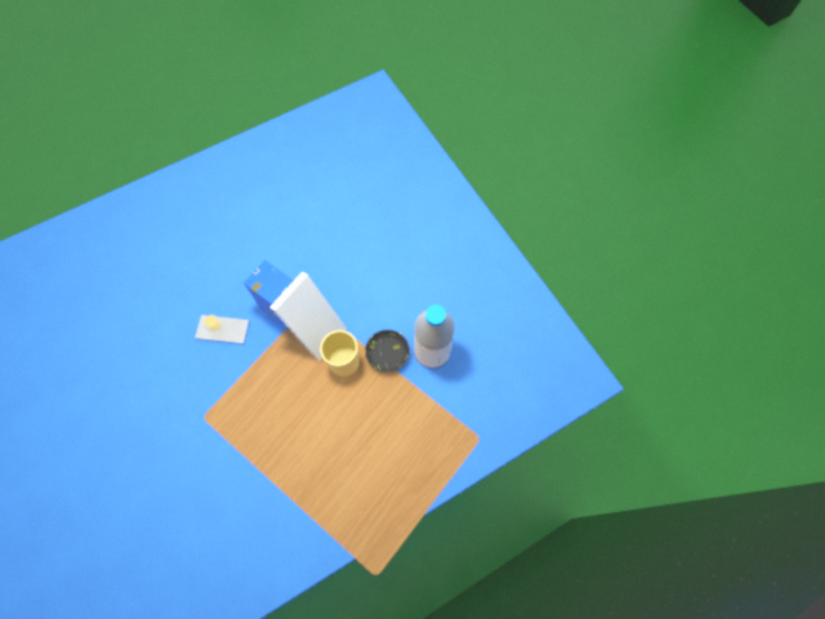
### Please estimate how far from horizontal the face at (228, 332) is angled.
0 deg

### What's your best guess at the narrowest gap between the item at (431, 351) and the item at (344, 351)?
4 in

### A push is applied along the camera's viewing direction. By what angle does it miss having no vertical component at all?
68 deg

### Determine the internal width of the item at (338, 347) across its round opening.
2 in

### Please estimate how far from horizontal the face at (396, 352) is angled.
1 deg

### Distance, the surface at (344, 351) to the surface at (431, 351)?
7 in

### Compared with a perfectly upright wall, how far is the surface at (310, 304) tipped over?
22 deg

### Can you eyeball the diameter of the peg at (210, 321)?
1 in

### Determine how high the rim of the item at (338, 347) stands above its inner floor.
3 in

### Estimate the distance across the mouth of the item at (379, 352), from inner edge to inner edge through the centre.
3 in

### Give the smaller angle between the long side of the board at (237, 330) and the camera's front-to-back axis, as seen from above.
83 deg

